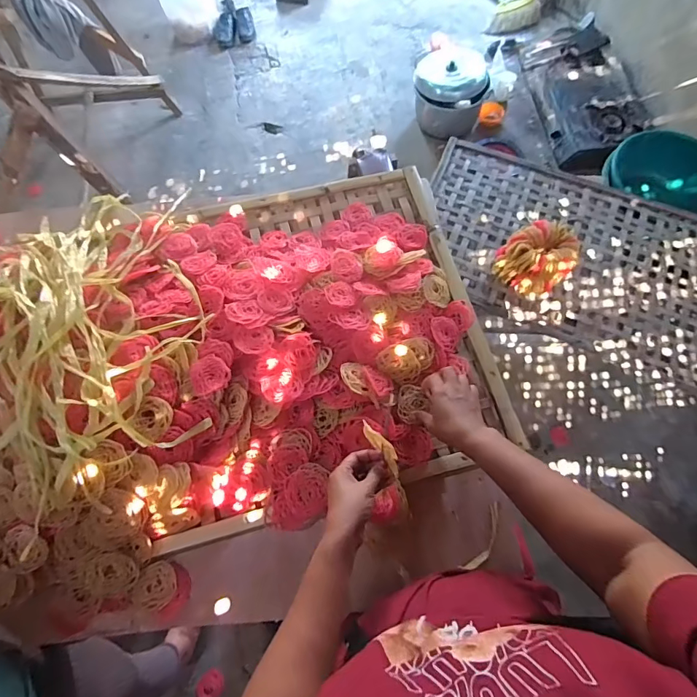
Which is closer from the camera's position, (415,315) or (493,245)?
(415,315)

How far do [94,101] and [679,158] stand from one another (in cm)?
248.5

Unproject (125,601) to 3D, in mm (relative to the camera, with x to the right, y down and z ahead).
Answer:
(-325, 368, 615)

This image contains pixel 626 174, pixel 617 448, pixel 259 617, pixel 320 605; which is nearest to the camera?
pixel 320 605

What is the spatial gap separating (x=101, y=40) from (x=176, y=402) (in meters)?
1.910

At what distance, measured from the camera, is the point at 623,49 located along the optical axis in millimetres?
2013

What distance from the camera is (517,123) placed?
2.017 metres

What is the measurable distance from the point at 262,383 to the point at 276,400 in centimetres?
3.9

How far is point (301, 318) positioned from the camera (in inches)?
28.39

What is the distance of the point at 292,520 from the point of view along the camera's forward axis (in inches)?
25.36

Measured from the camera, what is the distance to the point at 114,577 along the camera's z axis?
23.99 inches

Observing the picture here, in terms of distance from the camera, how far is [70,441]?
0.559m

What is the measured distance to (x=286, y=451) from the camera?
2.170 ft

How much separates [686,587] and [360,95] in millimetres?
2331

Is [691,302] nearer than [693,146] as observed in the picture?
Yes

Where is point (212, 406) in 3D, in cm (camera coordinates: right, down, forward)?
(-21.0, 9.0, 65.2)

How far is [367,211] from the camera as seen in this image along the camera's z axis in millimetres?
871

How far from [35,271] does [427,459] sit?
28.59 inches

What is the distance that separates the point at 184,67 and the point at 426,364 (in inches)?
95.90

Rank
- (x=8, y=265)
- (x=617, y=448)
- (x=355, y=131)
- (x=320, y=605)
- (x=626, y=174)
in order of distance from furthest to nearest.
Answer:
(x=355, y=131) > (x=626, y=174) > (x=617, y=448) > (x=8, y=265) > (x=320, y=605)

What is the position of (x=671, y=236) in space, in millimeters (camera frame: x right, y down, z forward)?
(1039, -359, 1356)

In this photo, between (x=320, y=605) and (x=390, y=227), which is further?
(x=390, y=227)

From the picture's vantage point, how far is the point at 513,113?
203.5 cm
